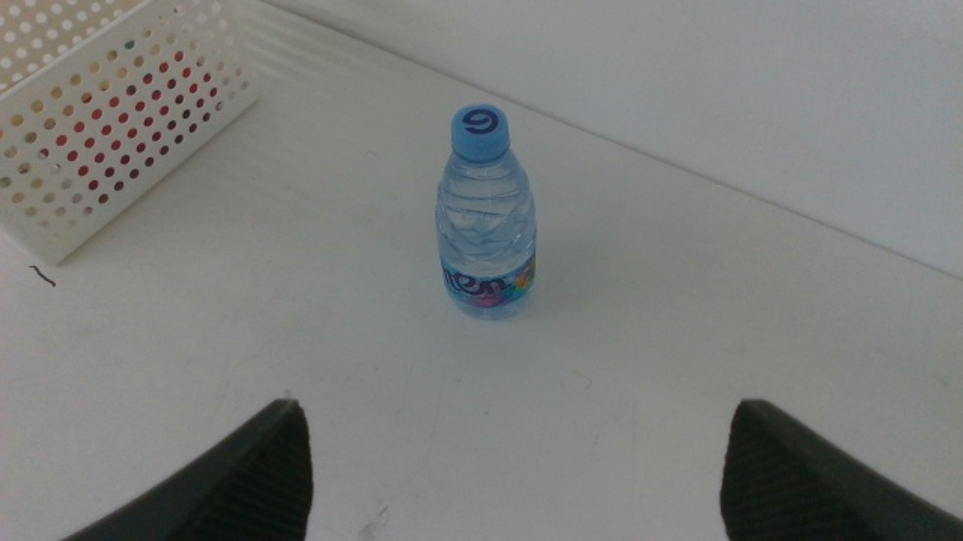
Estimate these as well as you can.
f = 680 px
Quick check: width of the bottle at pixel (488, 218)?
6.0 cm
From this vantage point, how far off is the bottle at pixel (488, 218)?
39.4 cm
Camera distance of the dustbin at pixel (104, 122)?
48.7 cm
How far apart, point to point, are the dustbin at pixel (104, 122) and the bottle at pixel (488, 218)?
29.7 cm
